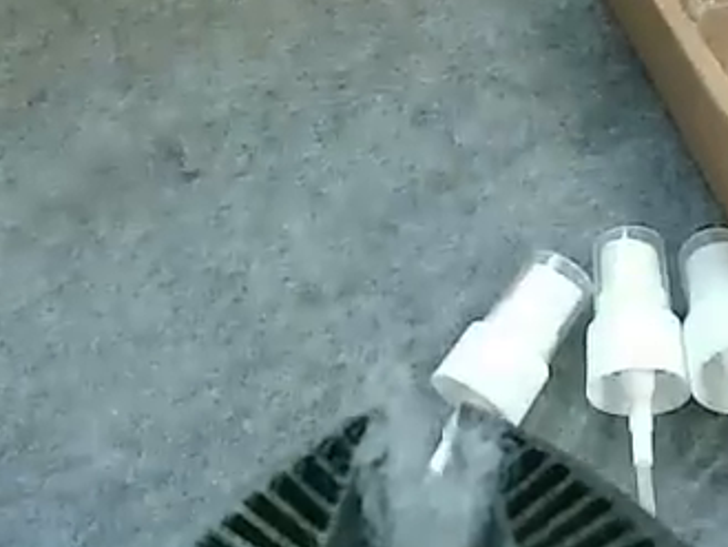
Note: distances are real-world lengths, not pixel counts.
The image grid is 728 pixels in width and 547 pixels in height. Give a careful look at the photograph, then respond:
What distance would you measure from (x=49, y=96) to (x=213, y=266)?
0.102 metres

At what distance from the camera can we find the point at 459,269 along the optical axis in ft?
0.860

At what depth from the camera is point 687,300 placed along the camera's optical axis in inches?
9.04

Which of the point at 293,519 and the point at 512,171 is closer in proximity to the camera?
the point at 293,519

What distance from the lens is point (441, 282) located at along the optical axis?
262 mm

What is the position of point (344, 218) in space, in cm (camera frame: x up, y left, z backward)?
(1.6, 0.6, -28.2)

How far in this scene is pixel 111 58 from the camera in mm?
345

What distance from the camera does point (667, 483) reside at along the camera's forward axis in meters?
0.217

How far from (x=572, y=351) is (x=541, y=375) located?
0.050ft

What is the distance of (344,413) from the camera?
0.250 meters

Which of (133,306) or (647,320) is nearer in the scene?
(647,320)

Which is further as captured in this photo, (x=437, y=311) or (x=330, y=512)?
(x=437, y=311)

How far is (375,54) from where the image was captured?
0.312 m

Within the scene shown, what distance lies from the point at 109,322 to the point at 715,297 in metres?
0.164

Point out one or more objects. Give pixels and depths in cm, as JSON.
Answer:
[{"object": "spray tops", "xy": [636, 337], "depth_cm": 21.6}]

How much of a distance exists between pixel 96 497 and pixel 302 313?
0.226 feet

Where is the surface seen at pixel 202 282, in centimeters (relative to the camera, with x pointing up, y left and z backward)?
(-0.2, 4.5, -28.4)

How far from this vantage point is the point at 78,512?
257mm
